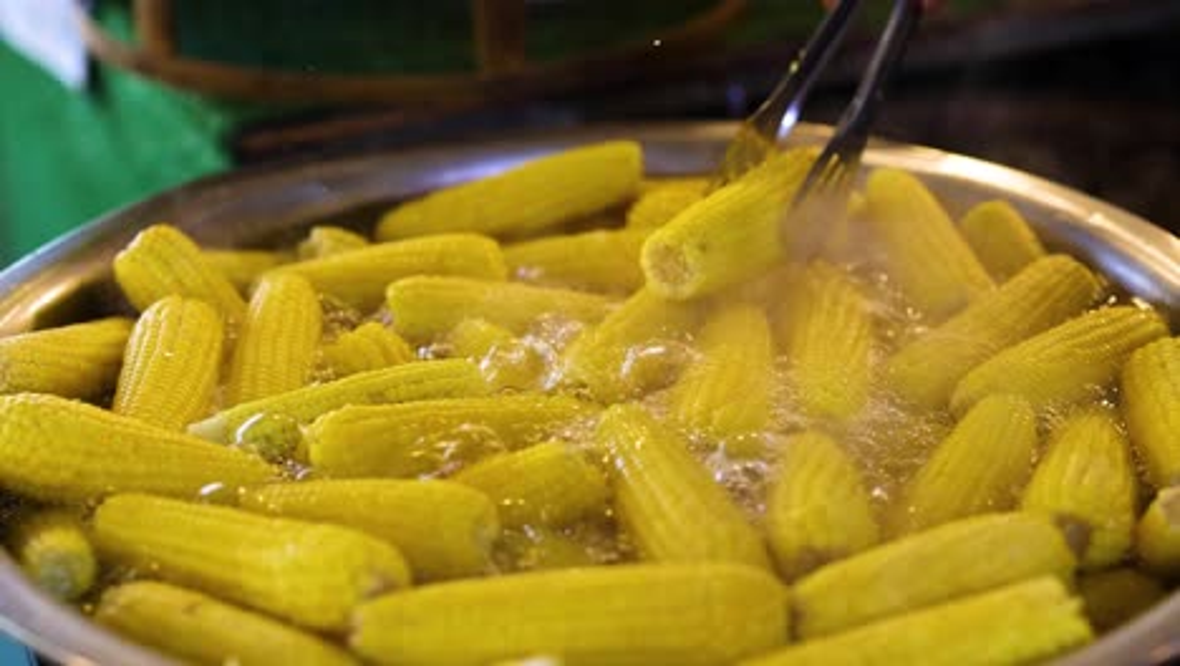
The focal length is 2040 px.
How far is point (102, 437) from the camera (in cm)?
115.8
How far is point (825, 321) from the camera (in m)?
1.349
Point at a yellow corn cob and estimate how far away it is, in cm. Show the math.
Pixel: (250, 556)
Endpoints: (94, 523), (404, 586)
Size in pixels = sqrt((404 - 94)**2 + (586 - 523)**2) = 316 px
Actual size ~ 16.5 cm
Depth = focal length * actual size / size in pixels = 2040 * 16.5 / 316 = 106.5 cm
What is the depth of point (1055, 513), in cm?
110.6
